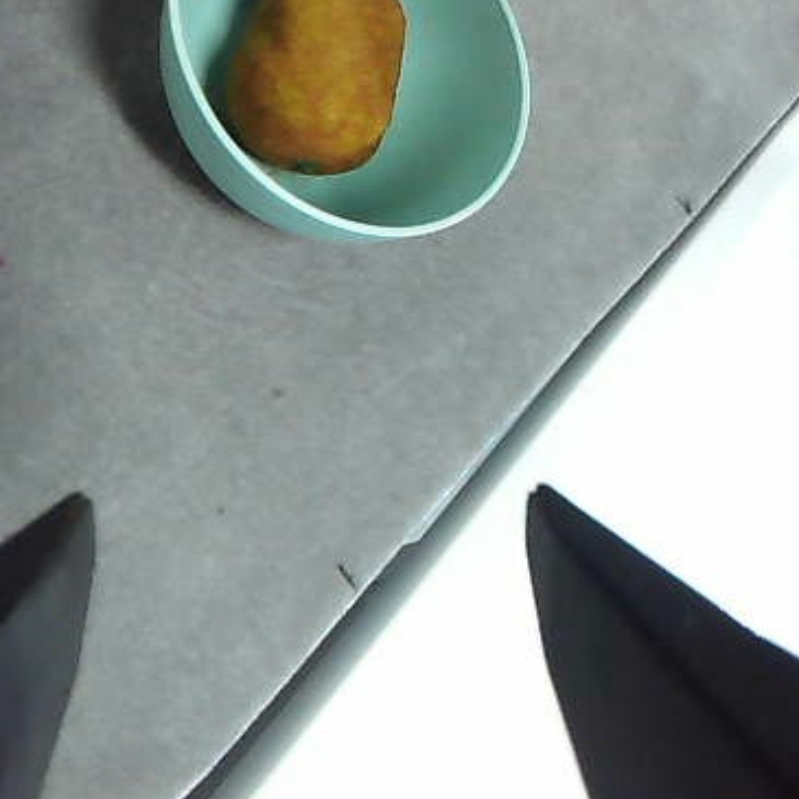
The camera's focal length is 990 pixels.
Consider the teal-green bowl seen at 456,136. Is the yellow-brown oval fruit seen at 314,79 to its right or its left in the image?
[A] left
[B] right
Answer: A
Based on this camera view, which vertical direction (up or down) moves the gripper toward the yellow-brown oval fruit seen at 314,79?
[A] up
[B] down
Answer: A
